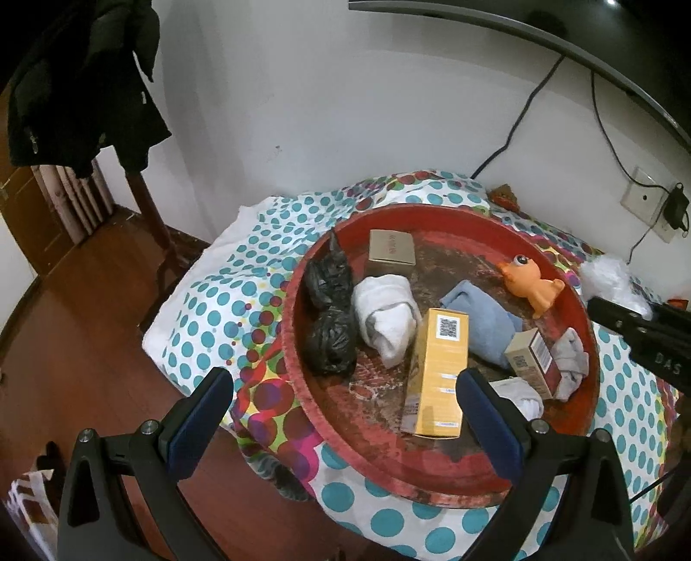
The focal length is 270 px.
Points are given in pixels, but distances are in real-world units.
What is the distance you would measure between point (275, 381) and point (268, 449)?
2.35 inches

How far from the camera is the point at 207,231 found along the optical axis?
102.8 cm

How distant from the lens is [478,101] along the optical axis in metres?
0.304

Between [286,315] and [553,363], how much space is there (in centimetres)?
23.6

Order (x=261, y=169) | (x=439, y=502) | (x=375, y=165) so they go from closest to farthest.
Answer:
(x=439, y=502), (x=375, y=165), (x=261, y=169)

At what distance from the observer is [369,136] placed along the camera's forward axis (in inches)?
17.65

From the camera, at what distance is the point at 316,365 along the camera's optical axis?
18.4 cm

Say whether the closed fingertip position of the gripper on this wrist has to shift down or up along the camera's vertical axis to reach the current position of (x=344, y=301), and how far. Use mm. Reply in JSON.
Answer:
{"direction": "up", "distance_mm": 27}

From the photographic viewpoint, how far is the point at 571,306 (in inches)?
8.91

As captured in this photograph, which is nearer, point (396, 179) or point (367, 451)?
point (367, 451)

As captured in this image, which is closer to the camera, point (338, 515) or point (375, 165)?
point (338, 515)

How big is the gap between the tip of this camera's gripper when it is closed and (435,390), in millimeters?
65

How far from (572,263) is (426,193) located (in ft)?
0.888

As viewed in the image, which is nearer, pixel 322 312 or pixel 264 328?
pixel 322 312

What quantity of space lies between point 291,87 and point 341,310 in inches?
20.06

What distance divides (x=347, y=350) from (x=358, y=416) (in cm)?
5.5

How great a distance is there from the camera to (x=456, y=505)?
113 millimetres

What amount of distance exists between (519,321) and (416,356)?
0.142 metres

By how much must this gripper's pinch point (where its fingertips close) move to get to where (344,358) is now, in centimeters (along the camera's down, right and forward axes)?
(1.3, 0.0, 5.6)

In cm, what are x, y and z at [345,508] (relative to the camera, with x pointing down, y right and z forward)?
(15.6, 0.1, 14.4)

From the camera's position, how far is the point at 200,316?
14.74 inches

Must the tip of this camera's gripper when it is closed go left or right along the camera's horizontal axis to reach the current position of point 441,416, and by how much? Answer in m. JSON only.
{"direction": "right", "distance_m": 0.059}

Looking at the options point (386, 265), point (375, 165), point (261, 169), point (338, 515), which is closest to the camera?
point (338, 515)

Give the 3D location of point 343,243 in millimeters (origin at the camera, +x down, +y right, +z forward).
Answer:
(-54, 0, 290)

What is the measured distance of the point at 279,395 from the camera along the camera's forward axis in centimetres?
20.1

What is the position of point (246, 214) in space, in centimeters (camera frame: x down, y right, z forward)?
(-19.1, -24.0, 60.1)

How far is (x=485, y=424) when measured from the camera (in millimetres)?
77
